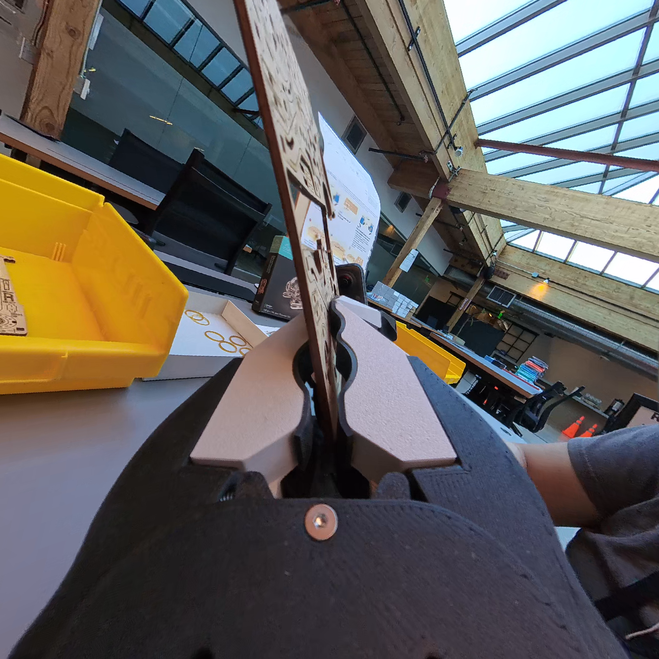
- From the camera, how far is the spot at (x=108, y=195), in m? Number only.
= 1.438
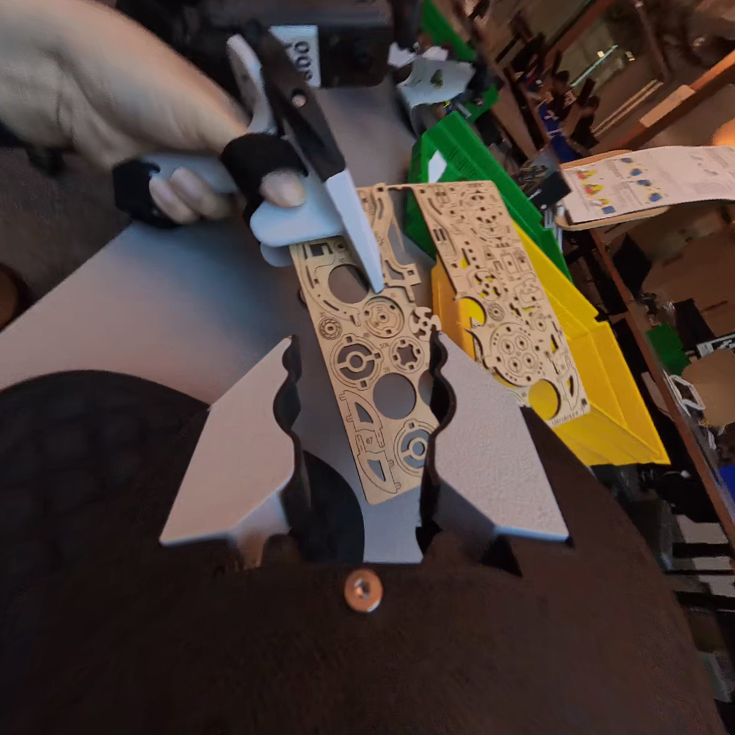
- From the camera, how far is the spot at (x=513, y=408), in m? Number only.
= 0.092
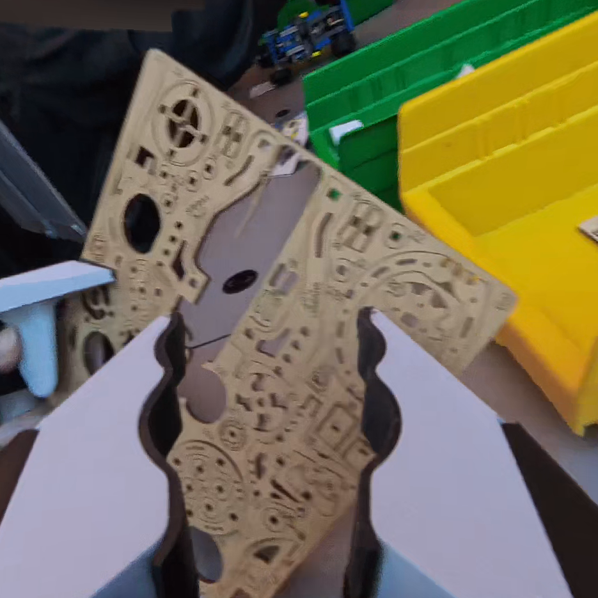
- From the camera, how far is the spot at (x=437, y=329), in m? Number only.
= 0.157
